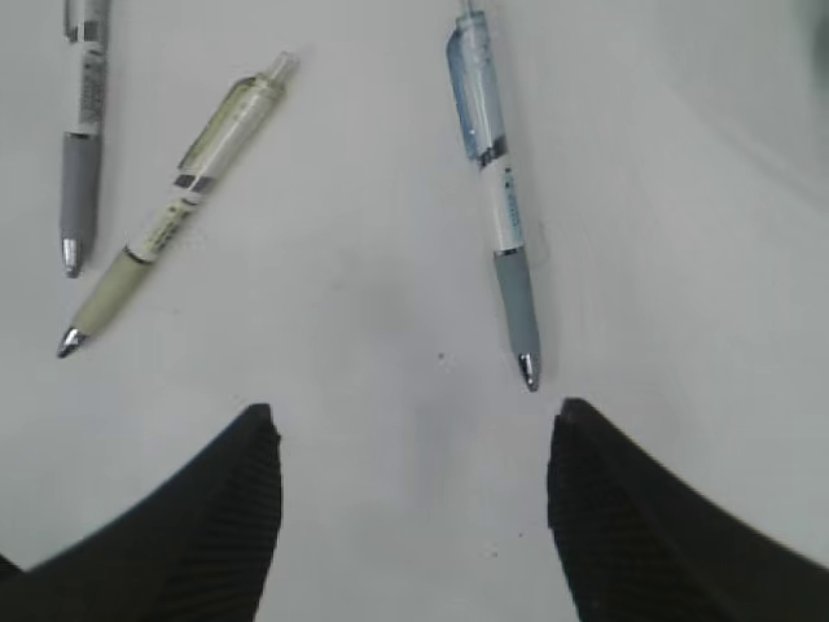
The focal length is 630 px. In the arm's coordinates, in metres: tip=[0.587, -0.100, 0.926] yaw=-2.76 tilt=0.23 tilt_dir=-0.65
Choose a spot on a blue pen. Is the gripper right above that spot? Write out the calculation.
Blue pen: pixel (495, 206)
Spot straight below the gripper: (443, 276)
Error right in the picture ≈ 0.019 m
Error up in the picture ≈ 0.028 m
Picture right, in the arm's axes = (cos(yaw), sin(yaw)) = (cos(-2.76), sin(-2.76)) = (-0.928, -0.372)
Picture up, in the arm's axes = (-sin(yaw), cos(yaw)) = (0.372, -0.928)
Move = error right · picture right + error up · picture up = 0.019 · (-0.928, -0.372) + 0.028 · (0.372, -0.928) = (-0.007, -0.033) m
Goal = tip + move = (0.587, -0.100) + (-0.007, -0.033) = (0.580, -0.133) m
Length of the move = √((-0.007)² + (-0.033)²) = 0.034 m
Lined up (within 0.02 m)? 0.034 ≥ 0.02, so no
